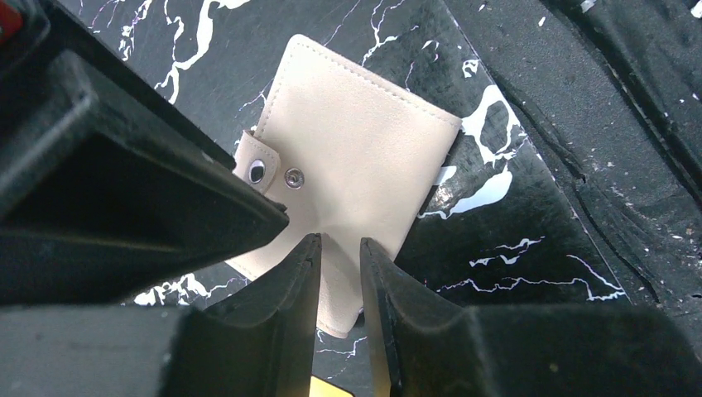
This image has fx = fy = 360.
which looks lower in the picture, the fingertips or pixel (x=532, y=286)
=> pixel (x=532, y=286)
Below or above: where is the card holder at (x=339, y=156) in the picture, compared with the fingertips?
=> above
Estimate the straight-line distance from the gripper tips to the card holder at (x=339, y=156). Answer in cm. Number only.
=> 3.7
